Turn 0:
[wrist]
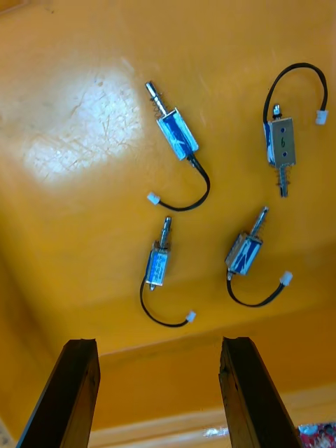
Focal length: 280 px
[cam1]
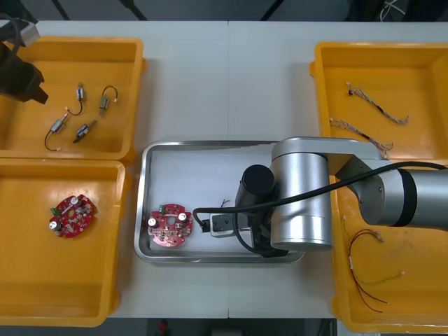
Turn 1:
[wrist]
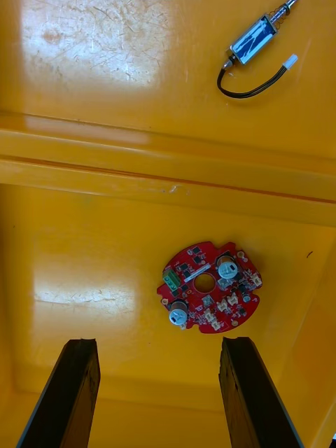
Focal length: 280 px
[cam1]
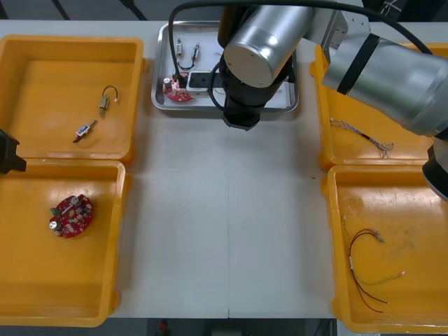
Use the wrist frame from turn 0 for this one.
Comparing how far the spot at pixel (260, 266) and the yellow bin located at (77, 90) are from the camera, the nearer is the yellow bin located at (77, 90).
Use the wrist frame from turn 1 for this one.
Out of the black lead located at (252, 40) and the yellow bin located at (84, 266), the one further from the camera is the yellow bin.
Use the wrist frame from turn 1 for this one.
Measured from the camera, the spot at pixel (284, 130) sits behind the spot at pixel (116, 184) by 4.7 cm.
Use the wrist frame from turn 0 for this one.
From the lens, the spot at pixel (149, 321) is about 23.5 cm away.
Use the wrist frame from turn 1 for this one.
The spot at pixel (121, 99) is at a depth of 20.8 cm.
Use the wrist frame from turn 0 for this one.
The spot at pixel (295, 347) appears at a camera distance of 20.0 cm.
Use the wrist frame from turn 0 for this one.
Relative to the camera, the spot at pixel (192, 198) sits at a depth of 20.2 cm.
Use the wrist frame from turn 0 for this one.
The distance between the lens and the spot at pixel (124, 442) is 18.9 cm.
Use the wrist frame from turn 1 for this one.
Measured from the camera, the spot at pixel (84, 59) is 19.9 cm away.
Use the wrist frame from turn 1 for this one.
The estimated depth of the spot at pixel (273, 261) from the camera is 25.3 cm.
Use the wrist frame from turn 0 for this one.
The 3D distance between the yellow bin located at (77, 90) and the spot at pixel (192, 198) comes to 10.8 cm.
